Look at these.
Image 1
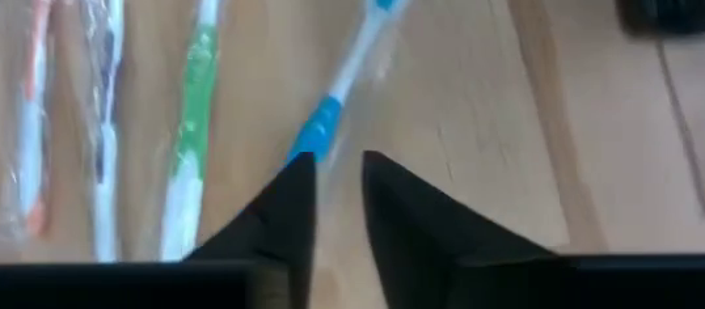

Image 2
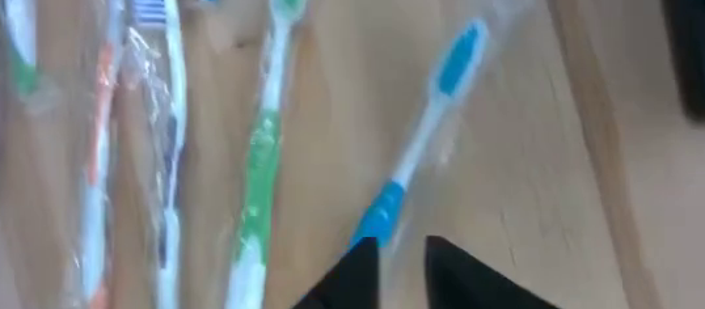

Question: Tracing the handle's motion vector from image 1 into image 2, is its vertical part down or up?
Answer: down

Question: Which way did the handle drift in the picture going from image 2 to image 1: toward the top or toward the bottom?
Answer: toward the top

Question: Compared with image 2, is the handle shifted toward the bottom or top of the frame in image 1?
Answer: top

